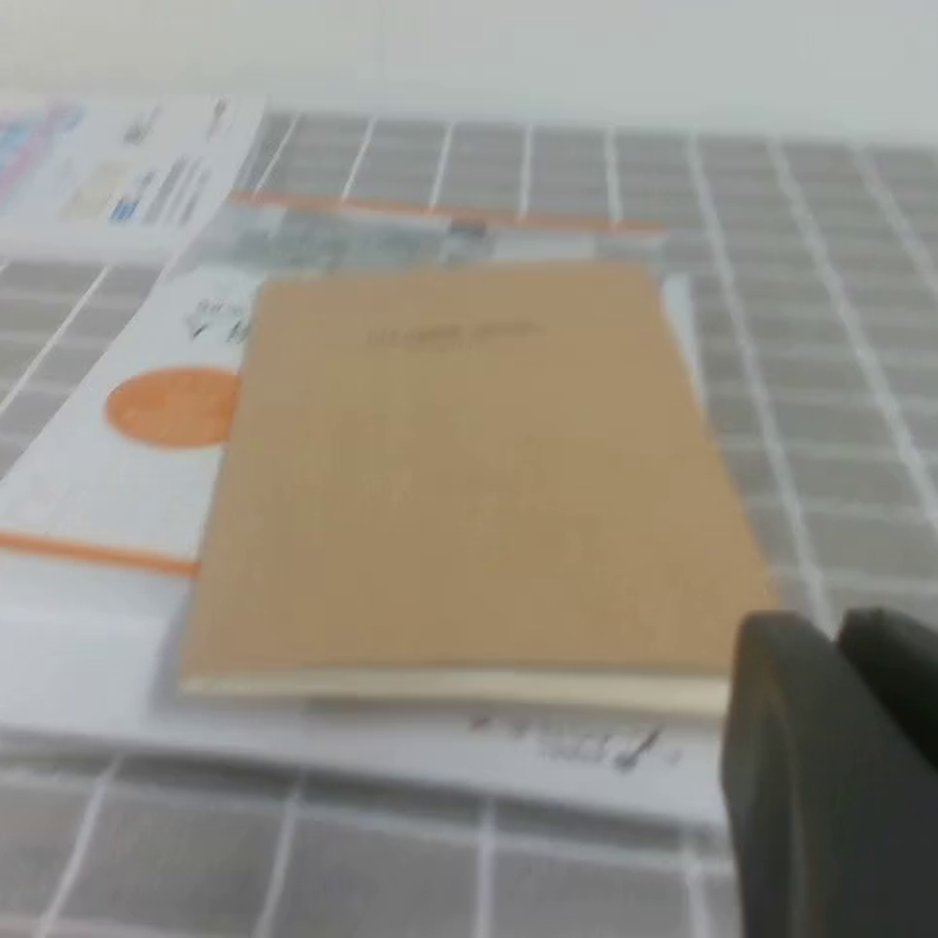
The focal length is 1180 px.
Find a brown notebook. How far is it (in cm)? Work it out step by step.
Pixel: (477, 499)
Edge pixels: (221, 470), (736, 492)
Size in the image = sqrt((736 - 221)^2 + (492 - 470)^2) = 515 px
Real size ≈ 14.7 cm
Distance from the camera = focal length * real size / size in the image = 1180 * 14.7 / 515 = 33.7 cm
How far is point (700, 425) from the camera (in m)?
0.354
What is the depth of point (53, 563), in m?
0.327
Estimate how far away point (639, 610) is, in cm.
29.0
